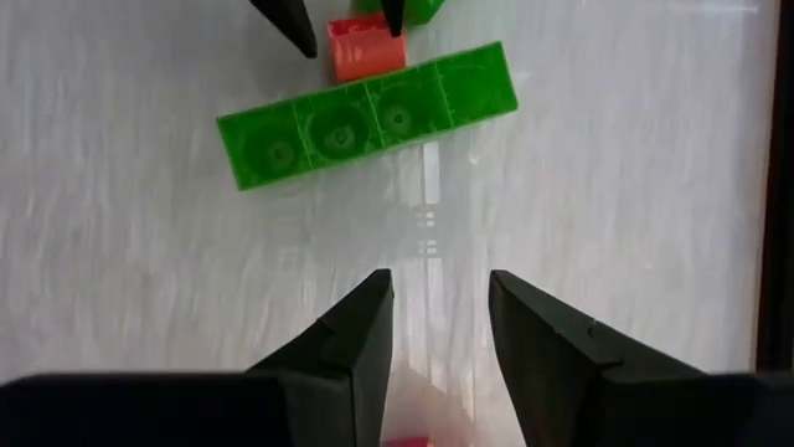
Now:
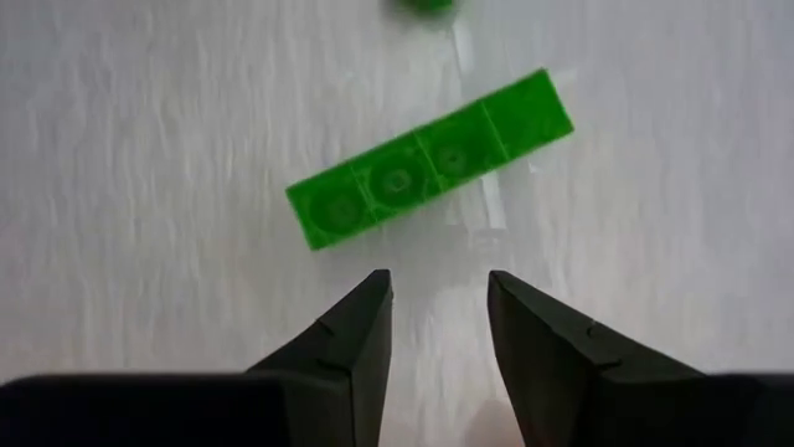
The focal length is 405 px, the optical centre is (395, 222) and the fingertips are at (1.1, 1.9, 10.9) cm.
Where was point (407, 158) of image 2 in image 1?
[352, 110]
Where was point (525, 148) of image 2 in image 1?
[470, 117]
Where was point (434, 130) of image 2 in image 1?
[384, 86]
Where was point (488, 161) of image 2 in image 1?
[433, 124]
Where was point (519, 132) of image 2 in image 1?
[467, 100]
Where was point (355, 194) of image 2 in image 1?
[294, 138]
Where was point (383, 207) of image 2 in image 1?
[322, 157]
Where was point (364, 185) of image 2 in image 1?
[303, 129]
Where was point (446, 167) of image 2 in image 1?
[390, 126]
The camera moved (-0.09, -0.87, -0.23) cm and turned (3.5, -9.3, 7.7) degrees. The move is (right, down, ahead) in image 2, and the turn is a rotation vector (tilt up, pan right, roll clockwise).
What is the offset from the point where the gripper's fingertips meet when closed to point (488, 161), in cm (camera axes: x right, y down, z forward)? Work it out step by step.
In image 1: (433, 124)
Lens distortion: small
With the camera's turn undone = (433, 124) rotated by (-3.5, 9.3, -7.7) degrees = (488, 139)
Disparity in y = 139 − 161 = -22 px
Pixels from centre = 139 − 222 = -83 px
Depth = (focal length × move down − pixels from centre × move ahead) / disparity = (405 × (-0.87) − (-83) × (-0.23)) / (-22) = (-352.35 − 19.09) / (-22) = -371.44 / (-22) = 16.9 cm
Right of the camera = (x − centre x) × depth / focal length = (488 − 395) × 16.9 / 405 = 3.9 cm
Down from the camera = (y − centre y) × depth / focal length = (161 − 222) × 16.9 / 405 = -2.5 cm
From the fingertips = (right, down, depth) − fingertips = (3.9, -2.5, 16.9) − (1.1, 1.9, 10.9) = (2.8, -4.4, 6.0) cm
Between the fingers? no
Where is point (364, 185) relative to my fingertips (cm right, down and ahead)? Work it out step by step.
In image 1: (303, 129)
Lens distortion: small
With the camera's turn undone = (303, 129) rotated by (-3.5, 9.3, -7.7) degrees = (361, 165)
Disparity in y = 165 − 185 = -20 px
Pixels from centre = 165 − 222 = -57 px
Depth = (focal length × move down − pixels from centre × move ahead) / disparity = (405 × (-0.87) − (-57) × (-0.23)) / (-20) = (-352.35 − 13.11) / (-20) = -365.46 / (-20) = 18.3 cm
Right of the camera = (x − centre x) × depth / focal length = (364 − 395) × 18.3 / 405 = -1.4 cm
Down from the camera = (y − centre y) × depth / focal length = (185 − 222) × 18.3 / 405 = -1.7 cm
From the fingertips = (right, down, depth) − fingertips = (-1.4, -1.7, 18.3) − (1.1, 1.9, 10.9) = (-2.5, -3.6, 7.4) cm
Between the fingers? no
